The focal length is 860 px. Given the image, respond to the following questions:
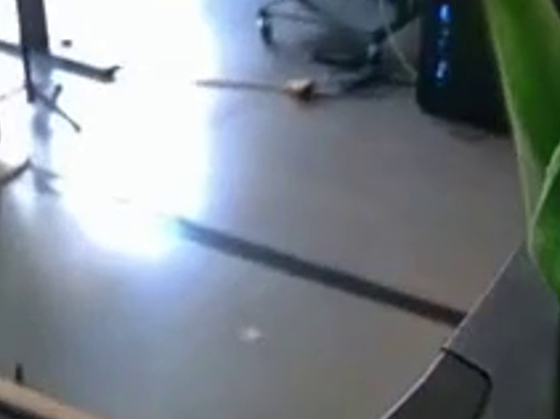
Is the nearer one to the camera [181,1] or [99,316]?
[99,316]

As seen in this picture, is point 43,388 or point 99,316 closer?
point 43,388

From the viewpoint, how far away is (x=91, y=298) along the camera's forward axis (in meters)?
2.241

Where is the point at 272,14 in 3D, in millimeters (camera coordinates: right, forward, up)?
(-25, 3857, 858)

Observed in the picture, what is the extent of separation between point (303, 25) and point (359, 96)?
0.775 m

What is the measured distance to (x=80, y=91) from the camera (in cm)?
332.7

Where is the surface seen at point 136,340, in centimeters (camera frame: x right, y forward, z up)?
(-29.8, 209.1, -28.7)

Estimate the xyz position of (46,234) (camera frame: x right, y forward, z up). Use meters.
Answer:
(-0.584, 2.498, -0.058)

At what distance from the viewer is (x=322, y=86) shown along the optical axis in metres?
3.356

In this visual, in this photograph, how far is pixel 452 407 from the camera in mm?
66

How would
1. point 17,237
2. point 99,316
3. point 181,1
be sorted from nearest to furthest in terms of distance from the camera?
point 99,316 → point 17,237 → point 181,1

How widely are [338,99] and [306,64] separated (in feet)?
1.124

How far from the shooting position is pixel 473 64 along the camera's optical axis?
2.991 meters

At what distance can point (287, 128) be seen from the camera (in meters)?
3.054

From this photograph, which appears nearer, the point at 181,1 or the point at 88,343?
the point at 88,343

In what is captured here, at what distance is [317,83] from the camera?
3372 millimetres

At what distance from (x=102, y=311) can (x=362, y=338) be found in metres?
0.609

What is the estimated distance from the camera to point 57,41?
3770mm

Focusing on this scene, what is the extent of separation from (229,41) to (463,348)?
380.4 cm

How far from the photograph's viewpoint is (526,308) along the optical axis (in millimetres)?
82

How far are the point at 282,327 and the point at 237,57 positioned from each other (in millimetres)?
1763

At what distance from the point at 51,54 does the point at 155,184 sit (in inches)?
43.04

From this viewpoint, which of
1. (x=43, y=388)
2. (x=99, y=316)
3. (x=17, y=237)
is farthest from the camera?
(x=17, y=237)
